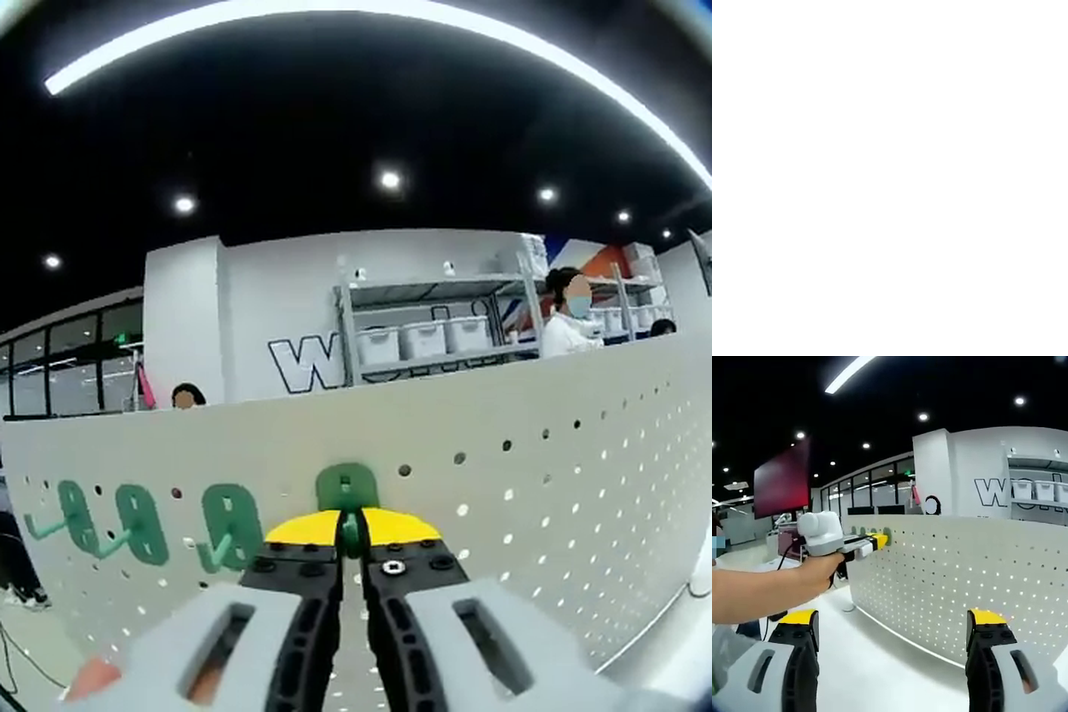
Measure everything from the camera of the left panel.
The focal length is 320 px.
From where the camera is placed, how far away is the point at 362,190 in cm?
261.3

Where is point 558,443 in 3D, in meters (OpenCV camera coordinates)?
(0.107, 0.046, 0.135)

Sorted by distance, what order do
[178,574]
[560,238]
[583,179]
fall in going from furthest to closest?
[560,238], [583,179], [178,574]

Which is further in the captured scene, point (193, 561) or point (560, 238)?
point (560, 238)

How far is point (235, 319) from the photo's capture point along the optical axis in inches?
100.42

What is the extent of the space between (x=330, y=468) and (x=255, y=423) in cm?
3.6

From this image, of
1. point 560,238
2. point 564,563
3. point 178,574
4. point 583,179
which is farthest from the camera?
point 560,238

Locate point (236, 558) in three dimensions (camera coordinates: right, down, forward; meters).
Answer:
(-0.054, 0.092, 0.113)

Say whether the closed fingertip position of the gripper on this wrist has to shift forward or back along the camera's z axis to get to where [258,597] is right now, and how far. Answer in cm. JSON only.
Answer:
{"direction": "back", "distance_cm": 7.4}

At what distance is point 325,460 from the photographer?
123 mm

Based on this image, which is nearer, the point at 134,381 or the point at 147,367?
the point at 134,381

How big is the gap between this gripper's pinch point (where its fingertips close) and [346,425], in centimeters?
2.5

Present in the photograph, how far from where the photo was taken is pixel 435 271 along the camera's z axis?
9.314 feet

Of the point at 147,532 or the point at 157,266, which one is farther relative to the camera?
the point at 157,266

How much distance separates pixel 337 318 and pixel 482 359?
4.495 ft

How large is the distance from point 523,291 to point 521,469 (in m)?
3.064

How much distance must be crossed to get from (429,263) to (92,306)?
3.941 meters

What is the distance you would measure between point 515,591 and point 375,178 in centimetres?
293.5

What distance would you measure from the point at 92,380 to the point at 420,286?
3641 mm

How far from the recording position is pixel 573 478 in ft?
0.441

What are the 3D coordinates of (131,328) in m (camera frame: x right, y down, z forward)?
(-2.501, -0.322, 2.841)

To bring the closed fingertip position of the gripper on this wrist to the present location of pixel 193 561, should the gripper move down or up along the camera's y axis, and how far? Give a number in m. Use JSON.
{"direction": "down", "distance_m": 0.044}

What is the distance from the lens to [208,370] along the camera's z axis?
2204 mm

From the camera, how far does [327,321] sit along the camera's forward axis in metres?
2.645

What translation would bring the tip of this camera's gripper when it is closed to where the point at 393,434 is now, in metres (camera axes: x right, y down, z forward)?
(0.023, -0.021, 0.004)

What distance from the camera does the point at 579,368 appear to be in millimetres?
142

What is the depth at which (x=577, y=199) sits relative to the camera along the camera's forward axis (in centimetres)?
268.7
